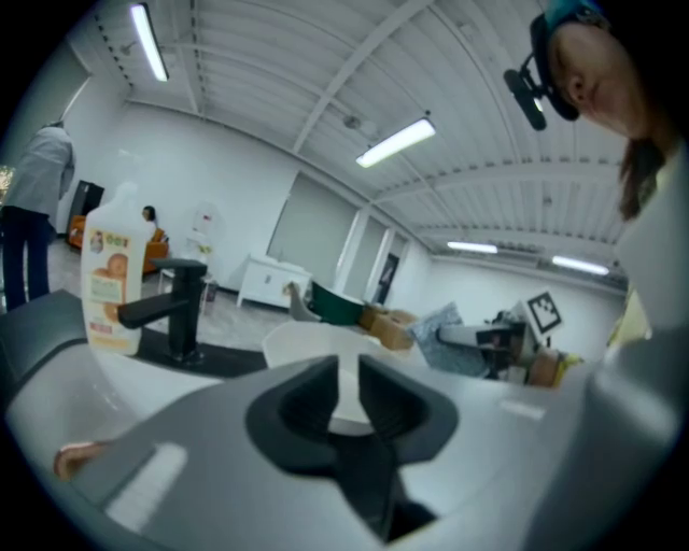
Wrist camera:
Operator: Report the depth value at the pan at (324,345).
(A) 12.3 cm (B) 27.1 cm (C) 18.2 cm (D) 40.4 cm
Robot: D
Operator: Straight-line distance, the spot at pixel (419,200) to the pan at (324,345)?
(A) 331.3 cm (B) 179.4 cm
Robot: A
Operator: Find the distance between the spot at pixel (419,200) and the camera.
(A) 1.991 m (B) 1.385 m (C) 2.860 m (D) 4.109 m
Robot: C
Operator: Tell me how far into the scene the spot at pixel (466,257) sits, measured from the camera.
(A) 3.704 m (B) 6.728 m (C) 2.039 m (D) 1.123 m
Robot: A
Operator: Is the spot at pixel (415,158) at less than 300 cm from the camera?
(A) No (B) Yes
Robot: B
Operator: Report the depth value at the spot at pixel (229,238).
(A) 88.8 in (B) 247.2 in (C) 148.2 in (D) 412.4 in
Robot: A
